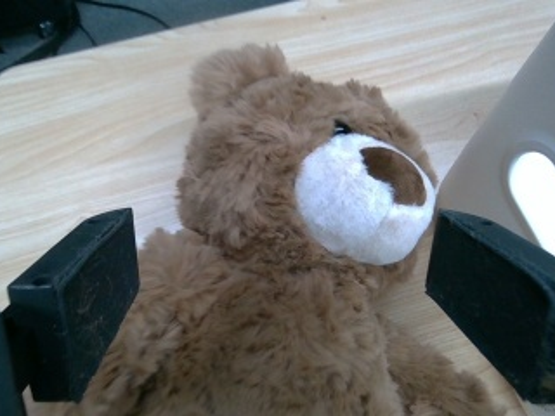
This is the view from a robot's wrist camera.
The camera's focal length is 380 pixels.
### Between the bin at x=545, y=182 and the bear at x=311, y=174, what's the distance? Report lengths in centimetres.
Estimated: 9.2cm.

### I'm wondering how far pixel x=7, y=174 is from pixel x=54, y=47. Report lengths in centimetres.
I get 120.4cm.

### Judging from the image, how far is pixel x=410, y=214 from pixel x=143, y=149? Report lengths in centimetres.
Around 20.9cm.

### Please report the distance between the lens and pixel x=143, y=149. Report lengths in centimetres.
It's 28.3cm away.

### Work out whether pixel x=531, y=328 or the bin at x=545, y=182 is the more distant one.
The bin at x=545, y=182, it's more distant.

### Quick one: pixel x=410, y=214 or pixel x=483, y=319, which is farther out from the camera?
Pixel x=410, y=214 is further.

### please estimate depth for the bear at x=311, y=174
Report lengths in centimetres.
About 14.8cm.

### Tell me the distance between the camera and pixel x=422, y=45. Report lengths in centimetres.
It's about 33.1cm away.

